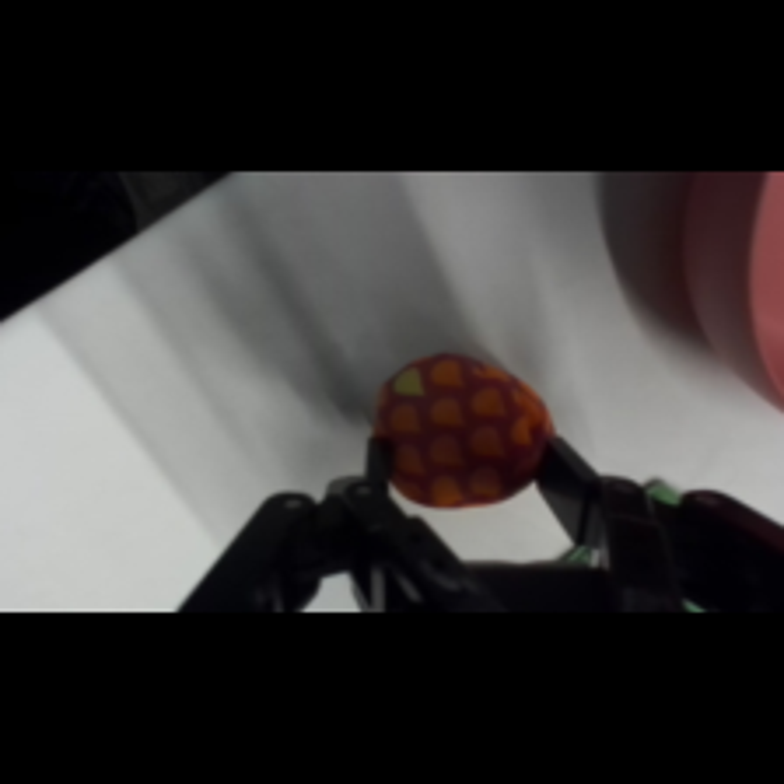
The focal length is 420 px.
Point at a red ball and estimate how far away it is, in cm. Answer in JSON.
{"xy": [460, 432], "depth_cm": 14.4}
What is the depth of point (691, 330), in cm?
18.2
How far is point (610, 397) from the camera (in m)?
0.19
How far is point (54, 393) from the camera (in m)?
0.18
